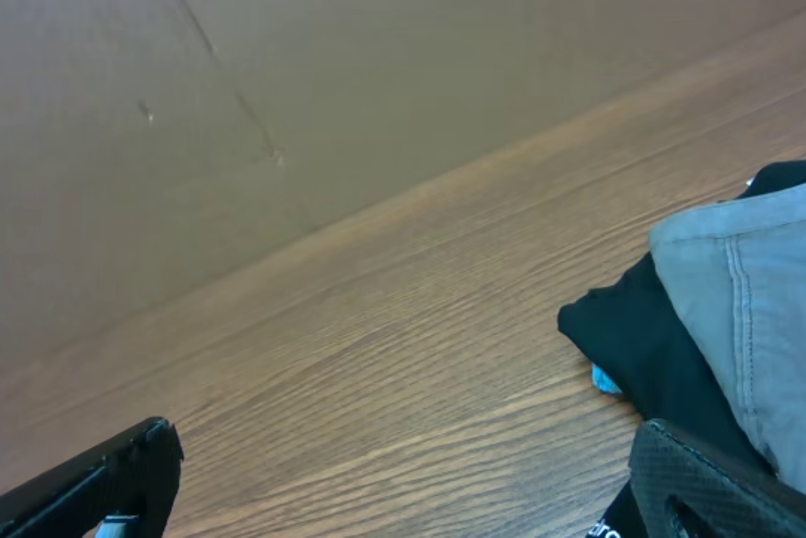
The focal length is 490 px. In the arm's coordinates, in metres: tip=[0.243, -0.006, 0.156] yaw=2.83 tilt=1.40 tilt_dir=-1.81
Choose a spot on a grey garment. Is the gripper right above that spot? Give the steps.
Grey garment: pixel (772, 259)
Spot straight below the gripper: below the image
Gap right in the image ≈ 0.158 m
Gap up in the image ≈ 0.159 m
Image right, in the arm's axes = (cos(yaw), sin(yaw)) = (cos(2.83), sin(2.83)) = (-0.952, 0.307)
Image up, in the arm's axes = (-sin(yaw), cos(yaw)) = (-0.307, -0.952)
Move = gap right * image right + gap up * image up = 0.158 * (-0.952, 0.307) + 0.159 * (-0.307, -0.952) = (-0.199, -0.103) m
Target = tip + move = (0.243, -0.006) + (-0.199, -0.103) = (0.044, -0.109) m
Length of the move = sqrt((-0.199)^2 + (-0.103)^2) = 0.224 m
Lined up (within 0.02 m)? 0.224 >= 0.02, so no
